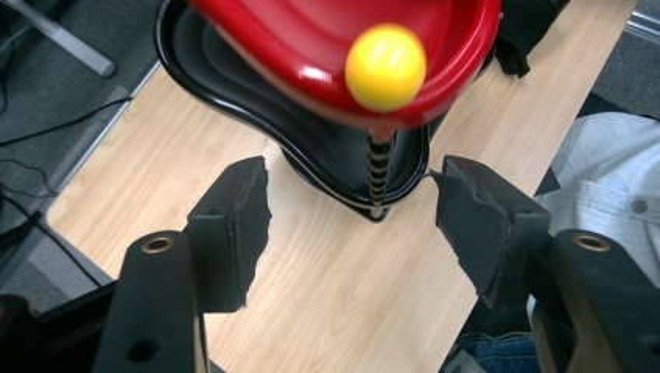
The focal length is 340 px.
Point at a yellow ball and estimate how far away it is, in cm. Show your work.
Position in the image: (388, 66)
Edge pixels: (385, 24), (385, 112)
Apparent size = 112 − 24 = 88 px
Physical size ≈ 3.3 cm
Depth = focal length × physical size / apparent size = 340 × 3.3 / 88 = 12.8 cm
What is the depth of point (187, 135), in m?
0.524
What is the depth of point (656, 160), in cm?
42.6
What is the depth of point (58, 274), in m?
1.309
